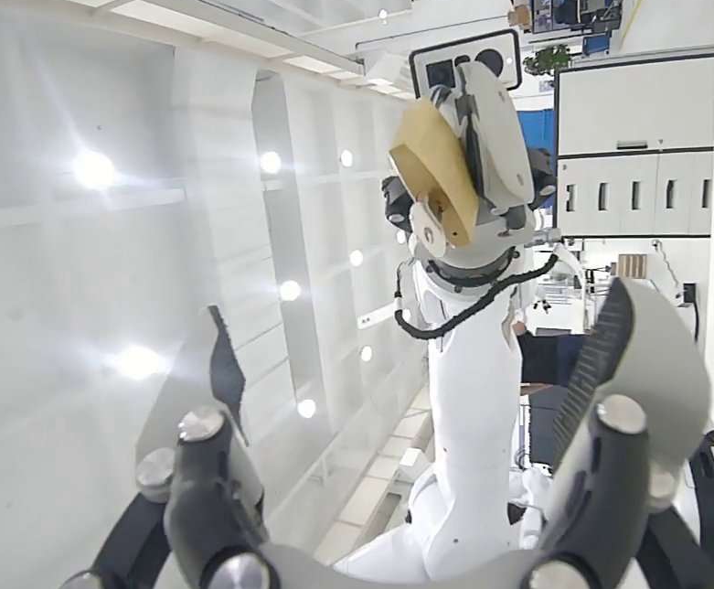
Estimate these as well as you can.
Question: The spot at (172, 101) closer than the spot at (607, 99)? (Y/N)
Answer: N

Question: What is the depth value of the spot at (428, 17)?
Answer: It's roughly 4.77 metres from the lens.

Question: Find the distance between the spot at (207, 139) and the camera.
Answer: It's roughly 3.65 metres from the lens.

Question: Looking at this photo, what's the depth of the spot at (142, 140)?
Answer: It's 3.24 metres away.

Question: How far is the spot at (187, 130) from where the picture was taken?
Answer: Estimated at 3.48 metres.

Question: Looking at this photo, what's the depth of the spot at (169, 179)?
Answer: 3.45 metres or so.

